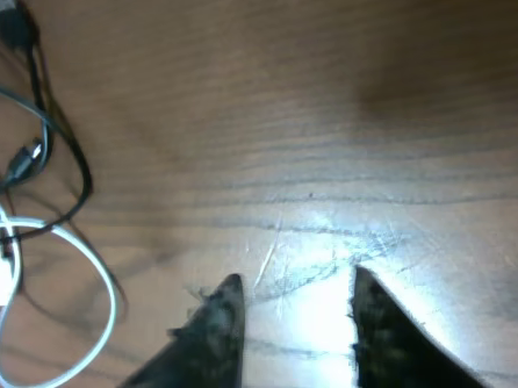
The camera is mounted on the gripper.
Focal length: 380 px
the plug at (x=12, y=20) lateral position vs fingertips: 138 mm to the left
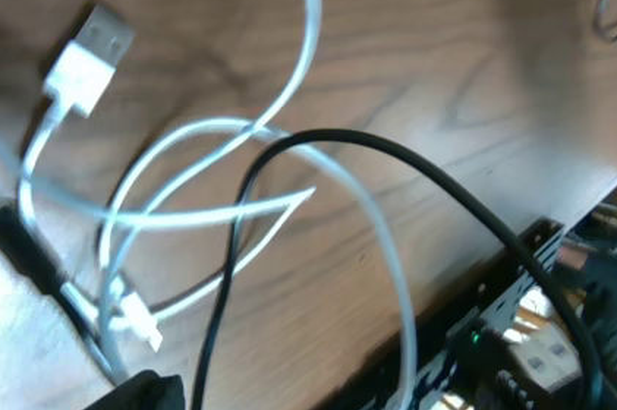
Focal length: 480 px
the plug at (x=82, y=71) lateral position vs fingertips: 71 mm to the left
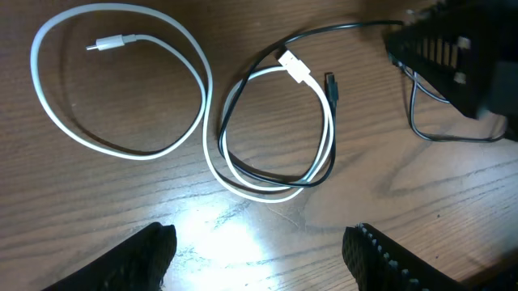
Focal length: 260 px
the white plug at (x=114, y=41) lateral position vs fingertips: 100 mm to the left
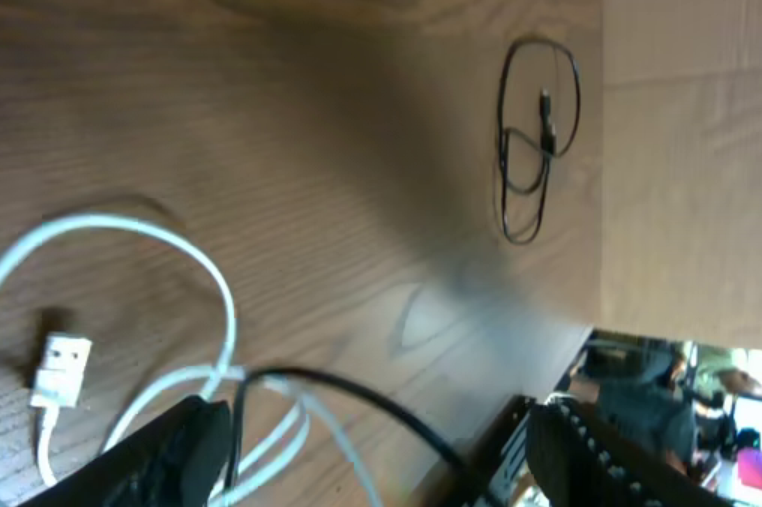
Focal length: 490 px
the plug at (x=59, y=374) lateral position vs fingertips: 119 mm to the left
